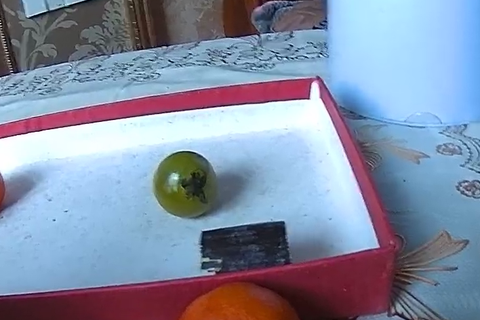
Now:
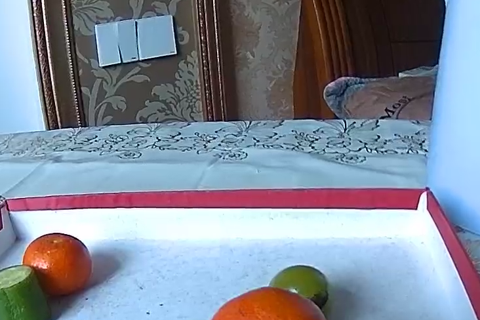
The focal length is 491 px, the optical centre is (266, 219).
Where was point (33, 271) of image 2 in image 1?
out of view
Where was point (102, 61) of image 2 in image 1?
[29, 12]
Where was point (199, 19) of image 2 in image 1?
out of view
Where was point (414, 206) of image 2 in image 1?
[306, 96]
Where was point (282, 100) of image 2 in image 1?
[212, 30]
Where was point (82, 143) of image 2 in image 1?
[9, 88]
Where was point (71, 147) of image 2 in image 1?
out of view
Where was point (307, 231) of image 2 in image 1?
[205, 130]
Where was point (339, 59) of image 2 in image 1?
out of view
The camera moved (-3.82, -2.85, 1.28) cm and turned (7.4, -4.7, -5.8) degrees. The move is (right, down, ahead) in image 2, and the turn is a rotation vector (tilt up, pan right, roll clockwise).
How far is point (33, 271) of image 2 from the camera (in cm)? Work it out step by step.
In image 1: out of view, so can't triangulate
Estimated depth ≈ 26.9 cm
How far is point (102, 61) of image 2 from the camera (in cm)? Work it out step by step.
In image 1: (29, 12)
Lens distortion: too large to triangulate
Estimated depth ≈ 93.9 cm
